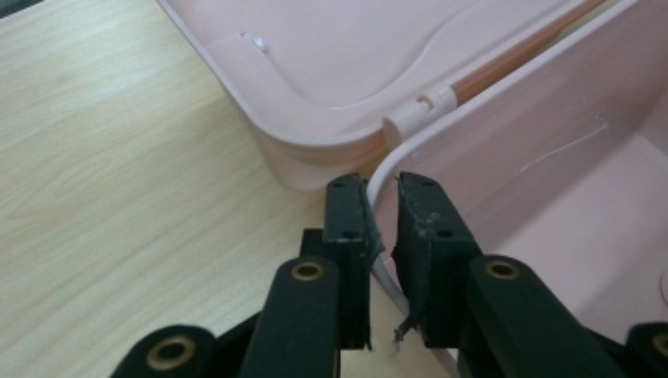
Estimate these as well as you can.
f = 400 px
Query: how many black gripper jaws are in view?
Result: Two jaws
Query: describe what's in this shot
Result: A black two-jaw gripper is at the rim of a pale pink plastic container, with another pale pink plastic piece beside it and a brown rod between them, on a light wood-grain surface.
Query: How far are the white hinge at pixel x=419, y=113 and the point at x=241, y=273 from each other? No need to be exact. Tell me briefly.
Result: ~16 centimeters
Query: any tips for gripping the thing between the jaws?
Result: Close gently on the thin rim so the plastic doesn't bend or slip.
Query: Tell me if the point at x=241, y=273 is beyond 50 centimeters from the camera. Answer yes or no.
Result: No
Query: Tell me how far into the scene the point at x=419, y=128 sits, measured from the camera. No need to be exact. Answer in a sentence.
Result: I'd estimate 9 centimeters.
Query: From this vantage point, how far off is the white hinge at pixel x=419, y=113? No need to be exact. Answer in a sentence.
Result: I'd say 9 centimeters.
